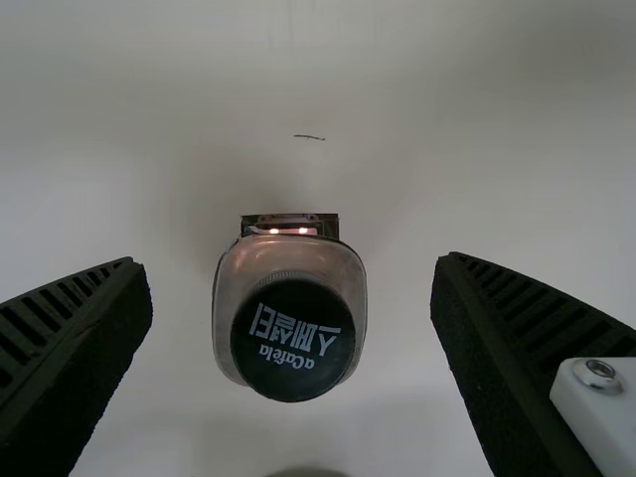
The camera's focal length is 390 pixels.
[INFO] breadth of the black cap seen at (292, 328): 3.6 cm
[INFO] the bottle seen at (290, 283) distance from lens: 11.1 cm
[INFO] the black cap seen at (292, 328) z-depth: 11.2 cm
